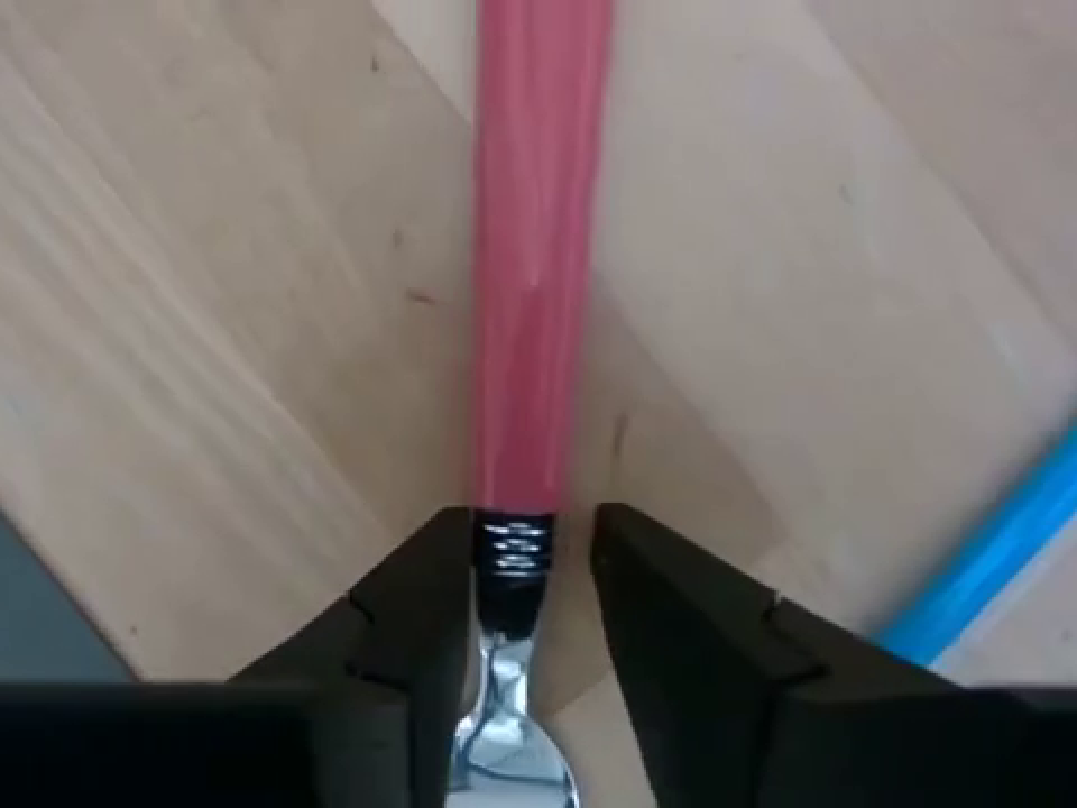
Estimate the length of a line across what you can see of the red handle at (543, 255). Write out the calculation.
Real size: about 1.5 cm
Endpoints: (475, 254), (587, 257)
Size in the image = sqrt((587 - 475)^2 + (257 - 254)^2) = 112 px
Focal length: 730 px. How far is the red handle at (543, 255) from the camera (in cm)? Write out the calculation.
Distance from the camera = focal length * real size / size in the image = 730 * 1.5 / 112 = 9.8 cm
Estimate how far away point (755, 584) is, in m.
0.076
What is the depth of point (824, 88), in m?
0.102
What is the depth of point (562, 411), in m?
0.099
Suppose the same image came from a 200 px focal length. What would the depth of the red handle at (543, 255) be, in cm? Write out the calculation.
Distance from the camera = focal length * real size / size in the image = 200 * 1.5 / 112 = 2.7 cm
